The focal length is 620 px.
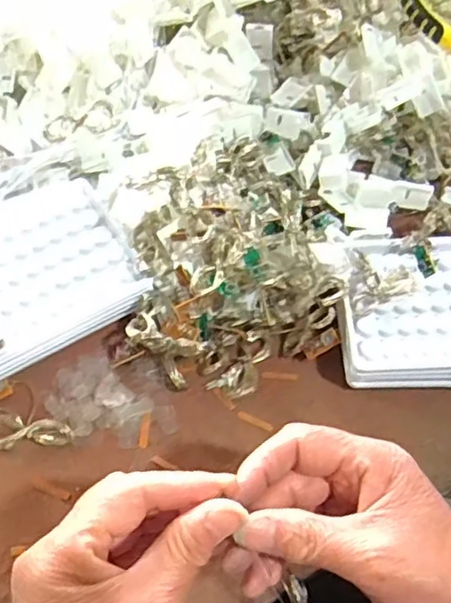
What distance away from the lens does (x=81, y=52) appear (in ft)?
1.474

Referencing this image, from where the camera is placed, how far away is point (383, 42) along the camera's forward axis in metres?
0.483

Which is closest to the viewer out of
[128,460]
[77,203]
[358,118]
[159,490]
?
[159,490]

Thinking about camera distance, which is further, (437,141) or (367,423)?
(437,141)

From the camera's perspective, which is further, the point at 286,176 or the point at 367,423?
the point at 286,176

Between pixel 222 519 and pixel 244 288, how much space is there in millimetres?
176

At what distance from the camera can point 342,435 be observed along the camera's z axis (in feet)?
0.855

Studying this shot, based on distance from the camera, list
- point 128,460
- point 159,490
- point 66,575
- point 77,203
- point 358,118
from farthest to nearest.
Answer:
point 358,118 → point 77,203 → point 128,460 → point 159,490 → point 66,575

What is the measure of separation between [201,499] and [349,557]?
61mm

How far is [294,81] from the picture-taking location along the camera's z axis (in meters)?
0.487

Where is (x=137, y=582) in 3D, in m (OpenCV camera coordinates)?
(-0.032, 0.100, 0.216)

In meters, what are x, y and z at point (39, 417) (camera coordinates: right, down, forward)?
(-0.106, 0.066, 0.350)

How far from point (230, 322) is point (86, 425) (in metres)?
0.104

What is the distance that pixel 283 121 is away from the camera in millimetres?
452

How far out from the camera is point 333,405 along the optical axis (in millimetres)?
370

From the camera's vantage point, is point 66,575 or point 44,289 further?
point 44,289

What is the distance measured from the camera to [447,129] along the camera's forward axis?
485mm

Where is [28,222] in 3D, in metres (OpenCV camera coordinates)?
(-0.124, -0.049, 0.392)

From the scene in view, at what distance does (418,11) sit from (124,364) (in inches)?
13.73

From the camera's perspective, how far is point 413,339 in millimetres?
365

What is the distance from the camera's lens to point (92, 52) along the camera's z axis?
17.69 inches

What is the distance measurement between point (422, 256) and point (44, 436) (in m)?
0.246

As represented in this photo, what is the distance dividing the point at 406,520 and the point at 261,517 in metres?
0.057
